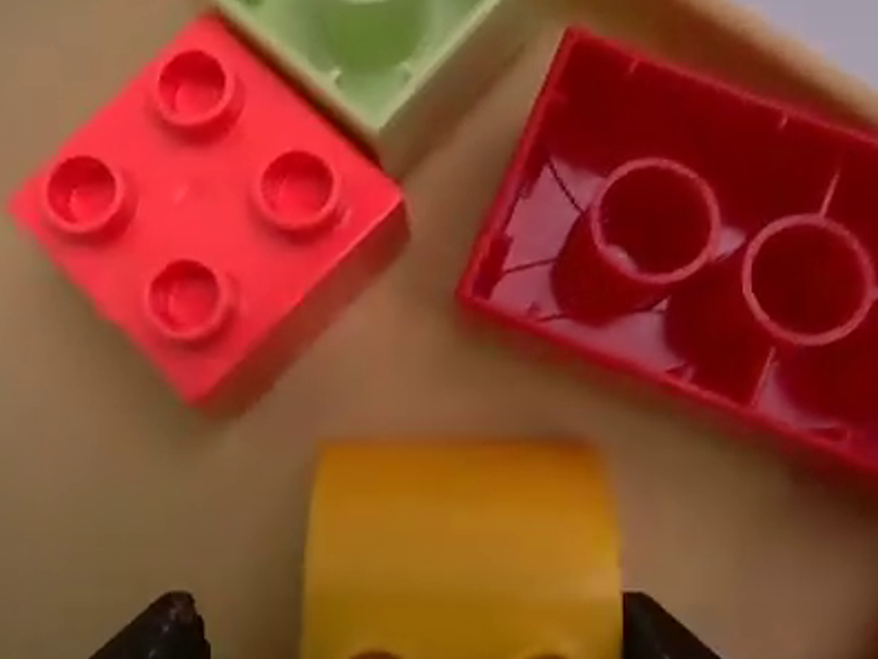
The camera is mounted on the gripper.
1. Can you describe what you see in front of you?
I see a red square brick with four studs on the left, a light green one partly out of view at the top, and a darker red one lying upside down on the right. A yellow-orange piece with a curved top is at the bottom centre, between the dark tips of my gripper.
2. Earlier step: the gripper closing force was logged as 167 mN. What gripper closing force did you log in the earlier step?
167 mN
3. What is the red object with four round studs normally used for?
It is a toy brick that is snapped together with others to build things.
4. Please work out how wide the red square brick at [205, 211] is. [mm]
34 millimetres
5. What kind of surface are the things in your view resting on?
A plain tan or brownish surface
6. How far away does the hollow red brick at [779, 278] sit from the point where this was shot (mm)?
94 millimetres
